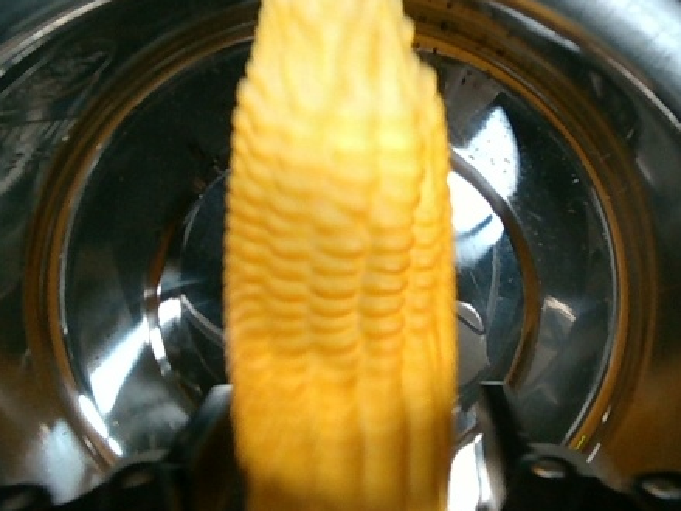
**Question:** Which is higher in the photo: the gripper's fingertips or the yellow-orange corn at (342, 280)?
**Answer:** the yellow-orange corn at (342, 280)

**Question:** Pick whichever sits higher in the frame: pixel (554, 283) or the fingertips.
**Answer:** pixel (554, 283)

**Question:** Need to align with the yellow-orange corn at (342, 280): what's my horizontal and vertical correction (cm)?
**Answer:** left by 0.1 / up by 4.7

